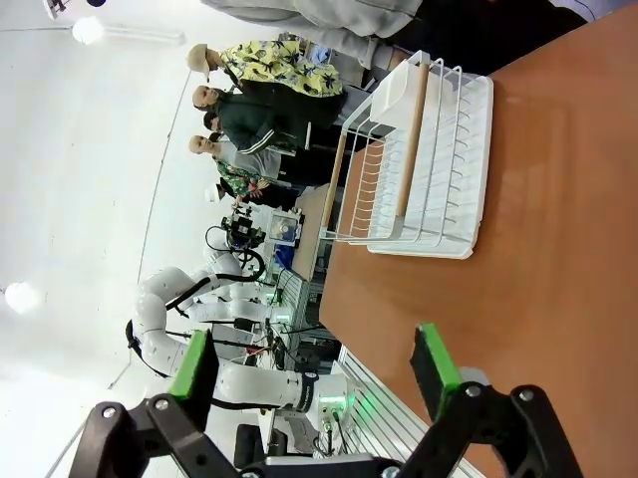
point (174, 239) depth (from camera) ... 15.7 feet
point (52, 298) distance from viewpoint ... 13.6 feet
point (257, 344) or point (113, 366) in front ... Point (257, 344)
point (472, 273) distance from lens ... 1.7 feet
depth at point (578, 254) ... 1.1 feet
